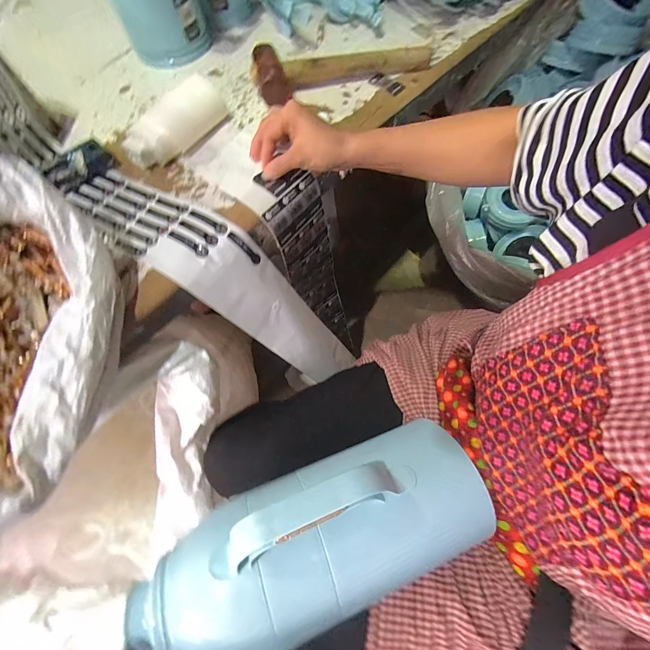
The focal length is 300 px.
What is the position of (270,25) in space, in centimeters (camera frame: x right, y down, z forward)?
(-10.2, -56.0, 56.3)

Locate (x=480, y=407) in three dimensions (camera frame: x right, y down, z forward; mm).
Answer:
(159, 85, 308)

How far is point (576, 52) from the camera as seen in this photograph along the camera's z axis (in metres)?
0.678

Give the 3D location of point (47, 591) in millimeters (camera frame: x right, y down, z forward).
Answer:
(-329, 316, 357)

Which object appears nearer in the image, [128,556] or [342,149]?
[342,149]

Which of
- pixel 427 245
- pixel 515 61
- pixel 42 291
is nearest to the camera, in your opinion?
pixel 42 291

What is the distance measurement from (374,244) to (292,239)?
76.9 cm

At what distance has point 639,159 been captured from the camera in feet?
0.749

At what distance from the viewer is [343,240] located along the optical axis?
40.80 inches

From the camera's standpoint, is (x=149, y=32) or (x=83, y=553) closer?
(x=83, y=553)

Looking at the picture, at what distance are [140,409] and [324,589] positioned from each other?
0.420m

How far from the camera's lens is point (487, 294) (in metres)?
0.669

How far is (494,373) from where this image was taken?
29.1 centimetres

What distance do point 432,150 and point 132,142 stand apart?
393 millimetres

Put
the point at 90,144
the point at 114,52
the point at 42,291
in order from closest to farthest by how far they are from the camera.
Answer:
the point at 42,291 < the point at 90,144 < the point at 114,52

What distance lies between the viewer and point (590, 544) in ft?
0.676

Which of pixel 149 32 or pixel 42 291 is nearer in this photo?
pixel 42 291

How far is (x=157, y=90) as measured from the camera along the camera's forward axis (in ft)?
1.621

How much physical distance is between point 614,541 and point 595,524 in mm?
11

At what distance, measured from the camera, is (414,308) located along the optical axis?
3.175 feet

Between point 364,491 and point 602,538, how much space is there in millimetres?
160

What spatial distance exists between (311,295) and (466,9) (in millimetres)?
604

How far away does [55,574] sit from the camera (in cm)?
39.7
